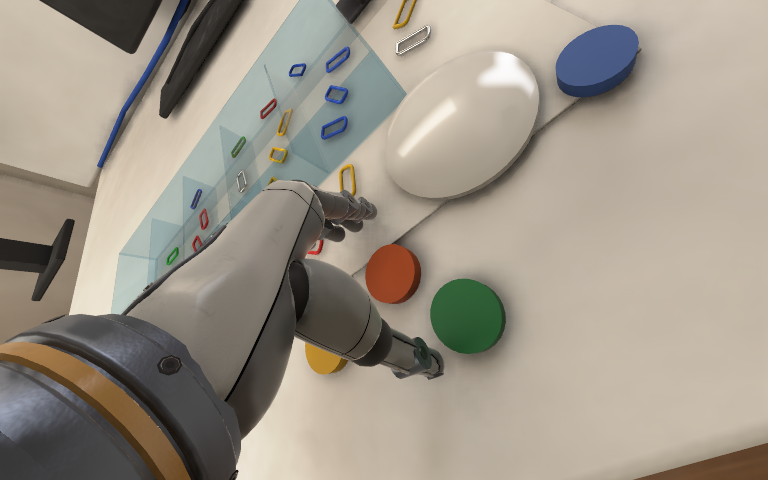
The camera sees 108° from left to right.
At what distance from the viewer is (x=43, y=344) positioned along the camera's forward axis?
0.053m

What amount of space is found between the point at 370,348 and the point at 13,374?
3.59 inches

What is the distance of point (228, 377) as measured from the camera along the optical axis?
0.211 ft

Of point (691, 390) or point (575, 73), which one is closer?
point (691, 390)

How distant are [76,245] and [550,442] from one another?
2.721 meters

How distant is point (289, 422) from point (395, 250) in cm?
17.7

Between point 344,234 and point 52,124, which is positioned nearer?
point 344,234

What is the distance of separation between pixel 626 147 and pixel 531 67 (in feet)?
0.276

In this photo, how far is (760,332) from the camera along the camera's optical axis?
0.365ft

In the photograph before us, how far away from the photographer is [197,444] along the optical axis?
0.175 ft

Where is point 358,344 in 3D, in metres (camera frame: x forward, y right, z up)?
(0.110, -0.010, -0.041)

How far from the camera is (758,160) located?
0.404 feet

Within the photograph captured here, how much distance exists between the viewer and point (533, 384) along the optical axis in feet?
0.490

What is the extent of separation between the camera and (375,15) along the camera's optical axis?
31.3cm

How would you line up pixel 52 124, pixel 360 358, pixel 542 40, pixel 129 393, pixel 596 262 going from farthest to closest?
1. pixel 52 124
2. pixel 542 40
3. pixel 596 262
4. pixel 360 358
5. pixel 129 393

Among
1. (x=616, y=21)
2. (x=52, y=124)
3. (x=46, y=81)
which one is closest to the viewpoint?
(x=616, y=21)

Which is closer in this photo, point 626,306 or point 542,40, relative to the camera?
point 626,306

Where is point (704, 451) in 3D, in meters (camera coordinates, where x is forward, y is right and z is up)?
(0.113, 0.129, -0.085)

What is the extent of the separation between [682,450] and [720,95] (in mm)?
163

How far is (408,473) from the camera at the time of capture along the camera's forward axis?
175 millimetres

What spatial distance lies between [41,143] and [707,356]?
1739 mm

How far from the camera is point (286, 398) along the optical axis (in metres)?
0.250

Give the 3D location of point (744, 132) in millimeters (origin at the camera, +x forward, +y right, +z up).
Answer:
(128, 164, 49)
